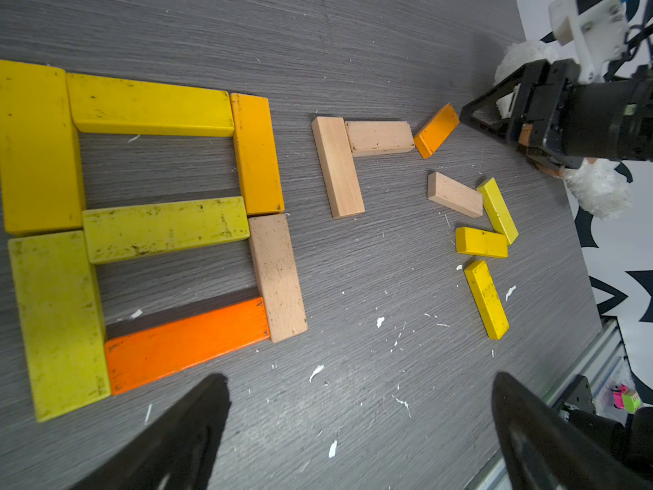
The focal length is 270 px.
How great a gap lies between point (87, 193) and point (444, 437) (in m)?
0.369

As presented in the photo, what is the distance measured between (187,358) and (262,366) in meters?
0.054

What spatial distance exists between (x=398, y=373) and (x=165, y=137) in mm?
278

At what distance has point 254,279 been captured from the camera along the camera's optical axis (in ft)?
0.729

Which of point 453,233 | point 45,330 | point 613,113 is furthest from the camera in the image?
point 453,233

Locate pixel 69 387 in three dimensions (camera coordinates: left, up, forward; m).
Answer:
(0.135, -0.070, 0.161)

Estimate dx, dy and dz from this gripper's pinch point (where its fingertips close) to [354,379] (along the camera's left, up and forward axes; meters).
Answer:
(-0.017, -0.067, 0.153)

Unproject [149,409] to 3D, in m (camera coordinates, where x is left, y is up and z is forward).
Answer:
(0.109, -0.096, 0.185)

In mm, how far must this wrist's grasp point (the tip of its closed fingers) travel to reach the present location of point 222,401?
46

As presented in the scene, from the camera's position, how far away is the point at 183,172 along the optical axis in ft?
0.692

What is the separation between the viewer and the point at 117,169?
0.636ft

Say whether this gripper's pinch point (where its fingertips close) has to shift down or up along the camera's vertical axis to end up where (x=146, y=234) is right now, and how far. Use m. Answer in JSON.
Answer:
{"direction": "up", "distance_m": 0.054}

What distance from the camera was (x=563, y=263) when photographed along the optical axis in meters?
0.466

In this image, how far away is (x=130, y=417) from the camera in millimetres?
181

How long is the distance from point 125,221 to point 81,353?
0.234ft

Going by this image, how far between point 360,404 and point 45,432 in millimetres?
204

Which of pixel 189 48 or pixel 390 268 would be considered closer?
pixel 189 48

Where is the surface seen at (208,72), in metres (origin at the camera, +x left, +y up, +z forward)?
(0.095, 0.131, 0.228)

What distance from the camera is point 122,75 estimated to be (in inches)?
7.95

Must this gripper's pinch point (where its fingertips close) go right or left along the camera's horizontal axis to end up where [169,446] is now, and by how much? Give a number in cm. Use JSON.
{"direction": "left", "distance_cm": 4.9}

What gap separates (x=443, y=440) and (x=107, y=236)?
34.2cm

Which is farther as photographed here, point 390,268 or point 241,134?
point 390,268

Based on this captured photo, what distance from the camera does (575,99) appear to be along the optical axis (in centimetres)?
20.8

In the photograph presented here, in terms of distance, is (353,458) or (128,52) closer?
(128,52)

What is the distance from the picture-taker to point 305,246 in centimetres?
24.5

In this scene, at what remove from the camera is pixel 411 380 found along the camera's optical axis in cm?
27.7

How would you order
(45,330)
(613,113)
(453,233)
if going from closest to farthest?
(45,330), (613,113), (453,233)
